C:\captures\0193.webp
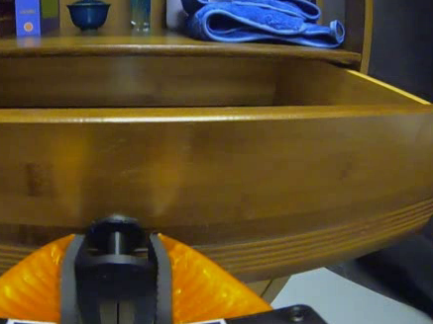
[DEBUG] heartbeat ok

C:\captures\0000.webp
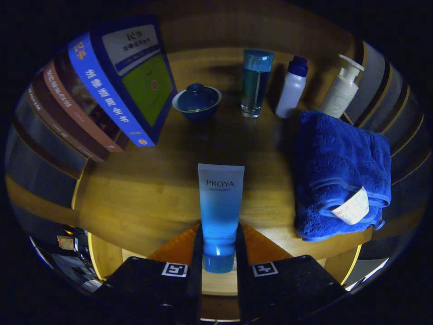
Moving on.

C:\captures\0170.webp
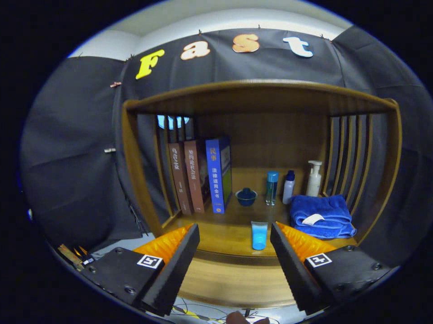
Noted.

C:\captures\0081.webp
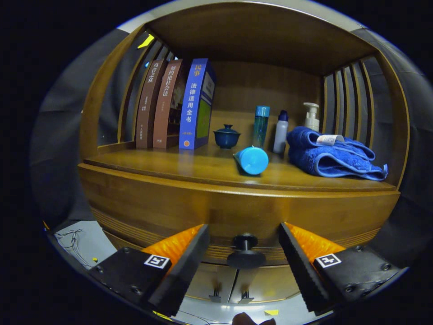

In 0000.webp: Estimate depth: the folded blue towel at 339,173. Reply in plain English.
0.108 m, roughly.

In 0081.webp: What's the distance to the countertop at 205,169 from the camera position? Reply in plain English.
The depth is 0.176 m.

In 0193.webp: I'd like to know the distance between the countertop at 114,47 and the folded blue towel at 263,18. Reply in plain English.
It's about 0.173 m.

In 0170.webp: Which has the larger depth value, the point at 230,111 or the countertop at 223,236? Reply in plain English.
The point at 230,111 is deeper.

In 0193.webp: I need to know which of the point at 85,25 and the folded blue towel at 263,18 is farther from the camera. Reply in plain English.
The point at 85,25.

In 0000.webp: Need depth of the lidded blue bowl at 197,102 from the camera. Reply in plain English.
Around 0.204 m.

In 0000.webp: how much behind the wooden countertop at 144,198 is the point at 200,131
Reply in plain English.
The point at 200,131 is farther by 0.052 m.

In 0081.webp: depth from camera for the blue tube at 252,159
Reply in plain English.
It's roughly 0.157 m from the lens.

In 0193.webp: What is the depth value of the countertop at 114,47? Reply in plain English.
About 0.257 m.

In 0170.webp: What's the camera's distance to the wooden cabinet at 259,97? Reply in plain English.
Depth: 0.256 m.

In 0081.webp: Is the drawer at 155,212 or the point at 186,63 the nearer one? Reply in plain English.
That's the drawer at 155,212.

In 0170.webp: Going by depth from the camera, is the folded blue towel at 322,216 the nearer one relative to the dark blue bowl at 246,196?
yes

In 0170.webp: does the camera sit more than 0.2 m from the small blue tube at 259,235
yes

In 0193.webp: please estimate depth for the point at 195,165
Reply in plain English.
Roughly 0.143 m from the viewpoint.

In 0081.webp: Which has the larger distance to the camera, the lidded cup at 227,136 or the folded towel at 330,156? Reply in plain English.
The lidded cup is further away.

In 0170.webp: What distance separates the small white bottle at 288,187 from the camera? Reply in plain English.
I'd say 0.449 m.

